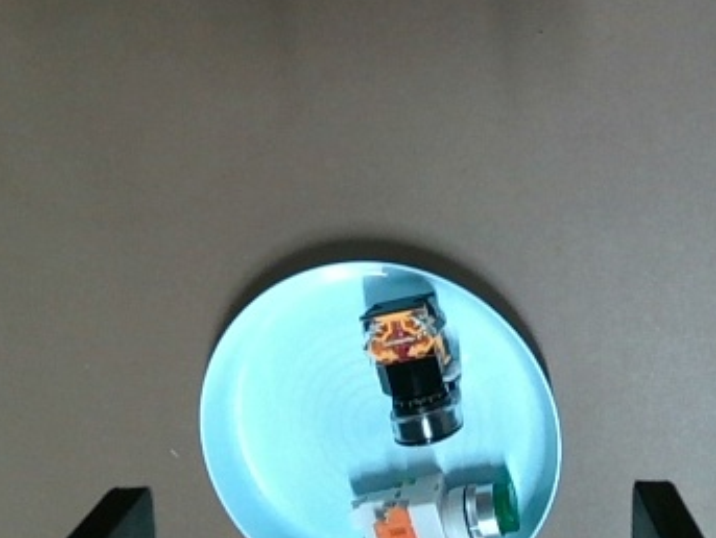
Is the camera more than 20 cm away from pixel [205, 46]?
A: No B: Yes
B: Yes
Please tell me the depth of the green button at [412, 524] as seen from the camera.
A: 20.8 cm B: 79.3 cm C: 155.0 cm D: 40.6 cm
D: 40.6 cm
Give an estimate of the distance between the orange switch at [412, 368] and the green button at [412, 524].
A: 15.0 cm B: 2.4 cm C: 8.1 cm D: 4.4 cm
C: 8.1 cm
Tell me the distance between the camera and the light blue plate at [268, 418].
A: 43.9 cm B: 96.3 cm
A: 43.9 cm
How far back from the lens is pixel [608, 363]?
A: 24.1 cm B: 38.8 cm C: 14.9 cm D: 9.2 cm
B: 38.8 cm
How far is pixel [46, 478] away from the light blue plate at [268, 418]?
A: 27.5 cm B: 4.0 cm C: 14.4 cm D: 7.6 cm
C: 14.4 cm
